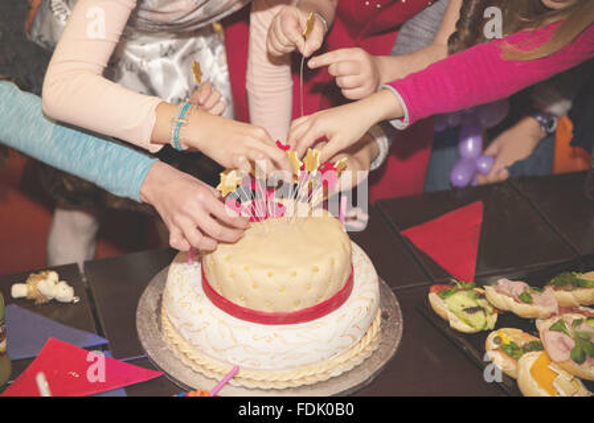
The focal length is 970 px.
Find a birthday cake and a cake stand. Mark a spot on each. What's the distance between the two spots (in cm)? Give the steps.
Birthday cake: pixel (275, 306), depth ≈ 125.6 cm
Cake stand: pixel (208, 384), depth ≈ 124.5 cm
Offset across the image ≈ 13.2 cm
Depth offset = 125.6 - 124.5 = 1.1 cm
Distance = √(offset across the image² + depth offset²) = √(13.2² + 1.1²) = 13.2 cm
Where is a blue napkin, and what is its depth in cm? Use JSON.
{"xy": [40, 332], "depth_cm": 131.1}
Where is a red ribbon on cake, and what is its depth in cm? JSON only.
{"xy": [278, 315], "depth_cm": 125.8}
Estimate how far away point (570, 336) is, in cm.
126.5
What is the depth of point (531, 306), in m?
1.328
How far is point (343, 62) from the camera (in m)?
1.410
